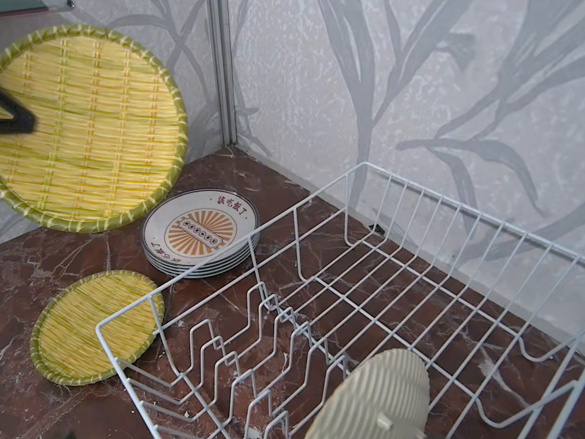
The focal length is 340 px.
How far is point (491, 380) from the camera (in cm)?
40.5
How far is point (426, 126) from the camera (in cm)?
50.3
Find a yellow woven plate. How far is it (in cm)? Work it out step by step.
Pixel: (80, 174)
Edges: (63, 229), (101, 28)
Apparent span = sqrt((101 - 63)^2 + (229 - 28)^2) = 205 px
Actual span ≈ 17.6 cm
Distance = focal length * actual span / apparent span = 340 * 17.6 / 205 = 29.2 cm
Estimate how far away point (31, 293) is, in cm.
55.1
